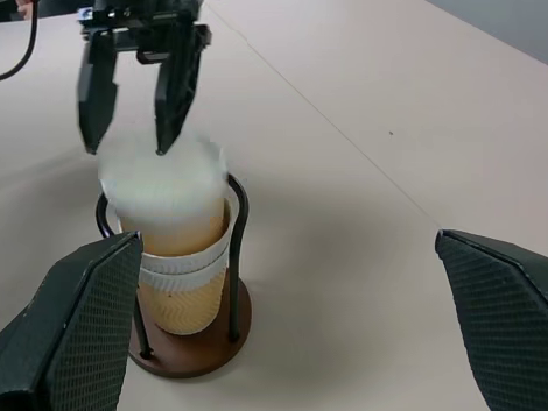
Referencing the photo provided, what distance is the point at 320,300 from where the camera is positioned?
0.379 meters

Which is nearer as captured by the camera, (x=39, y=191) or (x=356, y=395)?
(x=356, y=395)

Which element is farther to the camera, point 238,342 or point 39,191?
point 39,191

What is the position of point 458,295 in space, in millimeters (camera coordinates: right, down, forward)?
(38, 18, 97)

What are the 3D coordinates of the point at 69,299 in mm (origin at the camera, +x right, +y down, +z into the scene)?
(-31, 14, 67)

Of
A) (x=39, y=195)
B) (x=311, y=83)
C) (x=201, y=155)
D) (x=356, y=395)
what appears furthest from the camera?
(x=311, y=83)

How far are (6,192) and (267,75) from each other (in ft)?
1.199

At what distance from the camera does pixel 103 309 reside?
0.076 meters

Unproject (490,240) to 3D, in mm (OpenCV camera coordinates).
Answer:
(42, 7, 92)

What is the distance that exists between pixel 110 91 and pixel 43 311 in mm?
257

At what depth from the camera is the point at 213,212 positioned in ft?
0.842

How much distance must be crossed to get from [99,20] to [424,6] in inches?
30.82

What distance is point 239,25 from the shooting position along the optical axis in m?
0.748

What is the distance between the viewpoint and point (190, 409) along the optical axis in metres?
0.309

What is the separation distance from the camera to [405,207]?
18.51 inches

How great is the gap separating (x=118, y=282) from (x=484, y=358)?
0.227 ft

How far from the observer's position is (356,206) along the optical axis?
1.525ft

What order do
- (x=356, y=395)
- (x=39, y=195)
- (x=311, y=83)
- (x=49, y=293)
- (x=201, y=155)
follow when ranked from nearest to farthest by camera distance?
(x=49, y=293)
(x=201, y=155)
(x=356, y=395)
(x=39, y=195)
(x=311, y=83)

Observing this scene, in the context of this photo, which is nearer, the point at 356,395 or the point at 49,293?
the point at 49,293

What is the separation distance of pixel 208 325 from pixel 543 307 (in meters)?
0.296

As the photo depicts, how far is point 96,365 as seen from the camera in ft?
0.235

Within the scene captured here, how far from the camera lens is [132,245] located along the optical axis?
0.308ft

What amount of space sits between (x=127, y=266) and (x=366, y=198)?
15.90 inches
